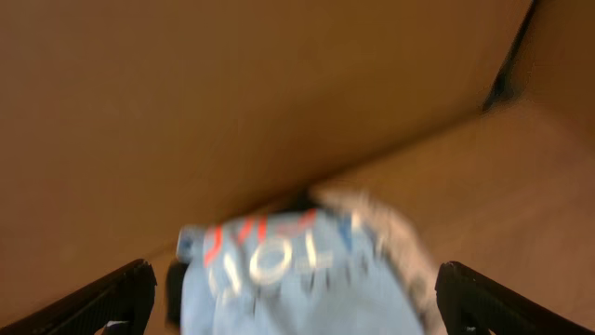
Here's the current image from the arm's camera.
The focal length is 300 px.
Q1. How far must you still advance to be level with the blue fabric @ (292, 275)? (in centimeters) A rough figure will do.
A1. 13

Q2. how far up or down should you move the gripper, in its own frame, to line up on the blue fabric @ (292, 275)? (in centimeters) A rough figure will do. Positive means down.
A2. 12

